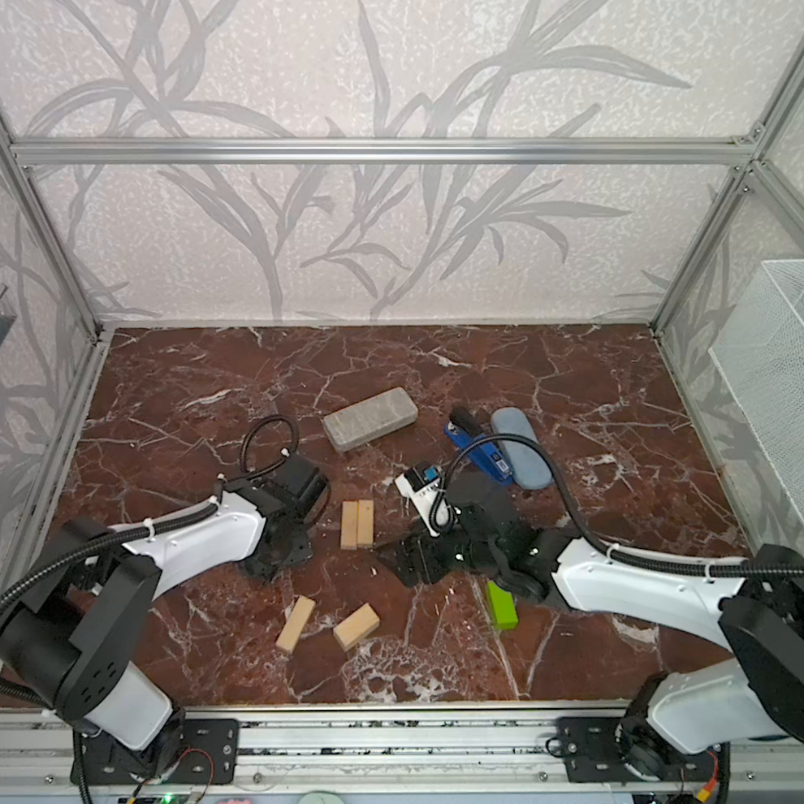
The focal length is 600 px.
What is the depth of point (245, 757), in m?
0.761
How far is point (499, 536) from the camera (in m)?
0.675
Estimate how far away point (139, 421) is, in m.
1.087
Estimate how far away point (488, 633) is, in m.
0.850
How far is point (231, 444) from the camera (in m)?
1.057
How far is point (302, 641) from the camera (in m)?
0.842
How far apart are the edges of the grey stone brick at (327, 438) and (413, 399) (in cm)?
17.0
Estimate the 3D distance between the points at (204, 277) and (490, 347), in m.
0.592
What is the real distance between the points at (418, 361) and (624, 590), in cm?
67.8
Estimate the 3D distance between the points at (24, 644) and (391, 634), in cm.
52.2
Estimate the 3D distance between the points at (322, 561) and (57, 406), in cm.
62.4
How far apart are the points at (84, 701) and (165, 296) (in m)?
0.893
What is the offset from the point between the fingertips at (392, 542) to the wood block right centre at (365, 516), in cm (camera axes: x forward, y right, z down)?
9.7, -3.8, -1.4
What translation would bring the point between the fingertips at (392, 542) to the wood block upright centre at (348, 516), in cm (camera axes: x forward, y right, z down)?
9.4, -6.4, -1.4
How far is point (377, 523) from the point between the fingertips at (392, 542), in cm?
10.0
